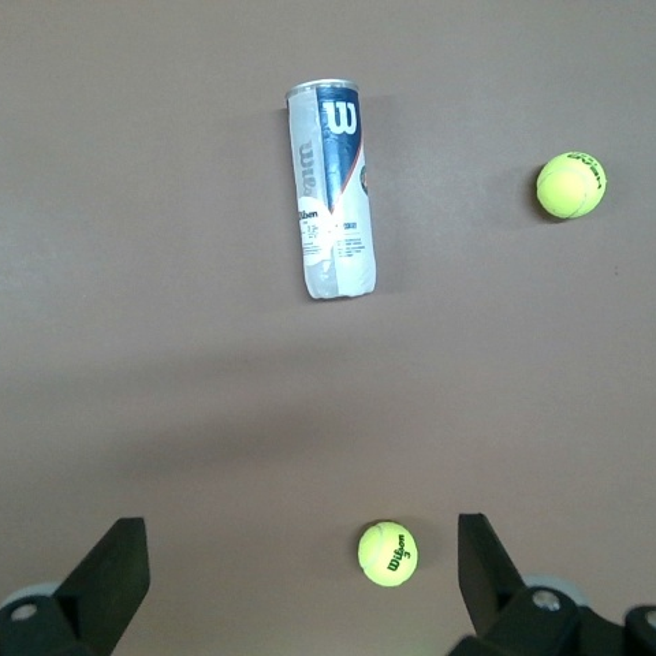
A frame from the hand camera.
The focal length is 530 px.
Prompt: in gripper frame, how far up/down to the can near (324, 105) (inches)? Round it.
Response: up 9

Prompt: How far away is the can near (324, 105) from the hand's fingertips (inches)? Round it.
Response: 17

